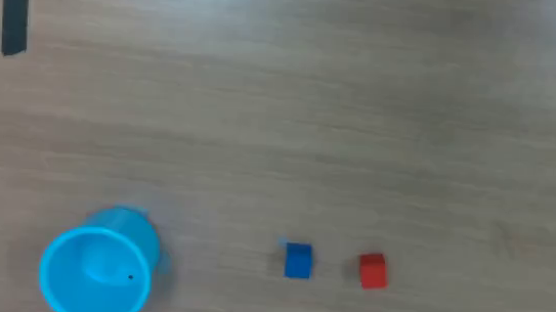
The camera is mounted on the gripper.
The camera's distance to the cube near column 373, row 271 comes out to 24.5 in.
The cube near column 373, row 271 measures 1.0 in across.
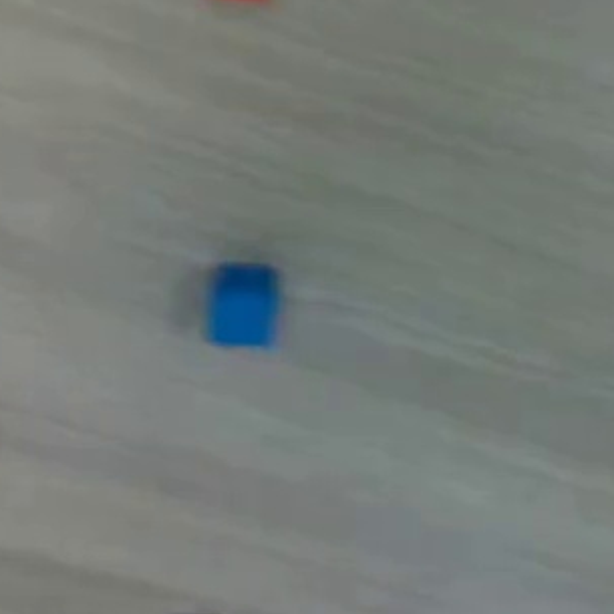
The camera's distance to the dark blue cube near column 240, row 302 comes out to 19.1 in.
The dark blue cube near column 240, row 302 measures 1.0 in across.
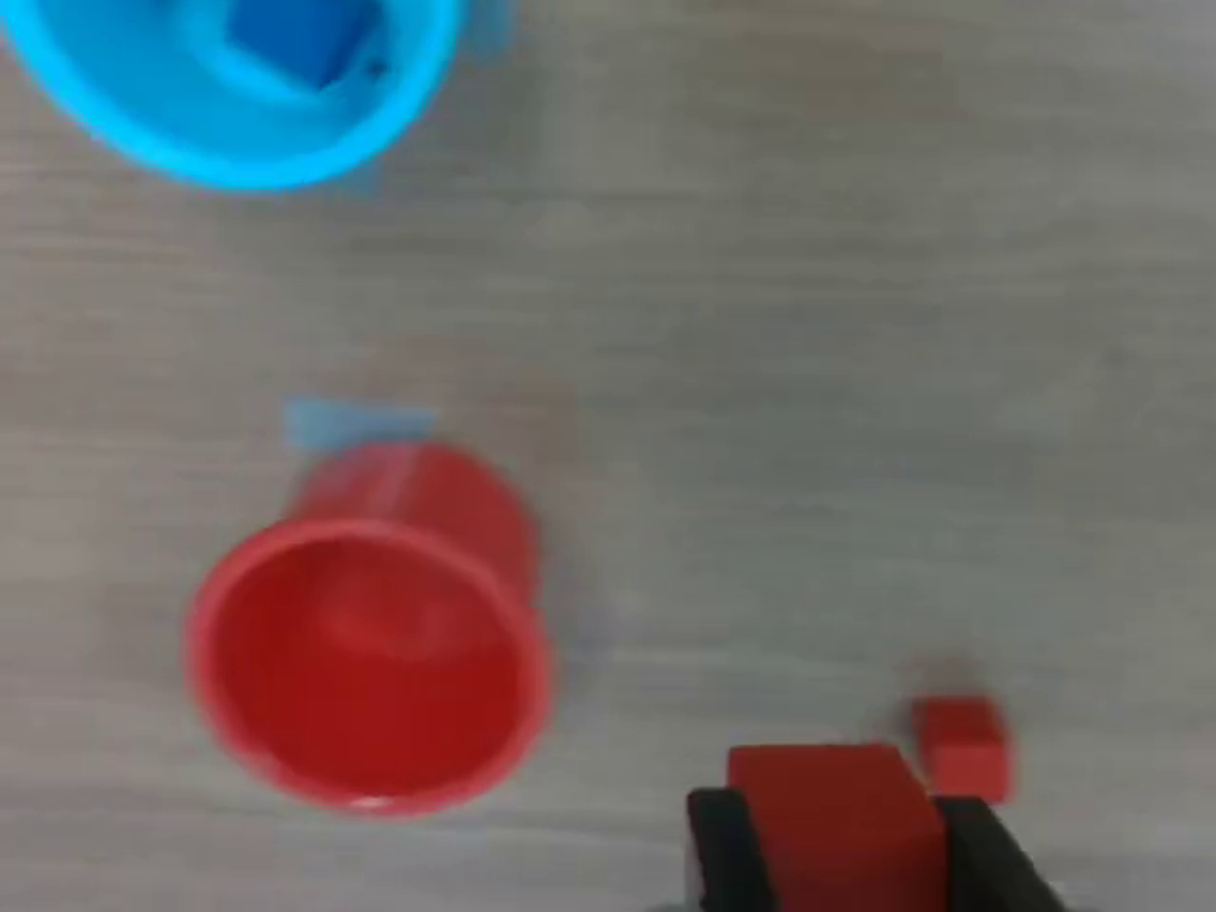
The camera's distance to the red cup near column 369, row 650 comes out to 15.1 in.
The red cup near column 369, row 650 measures 3.6 in across.
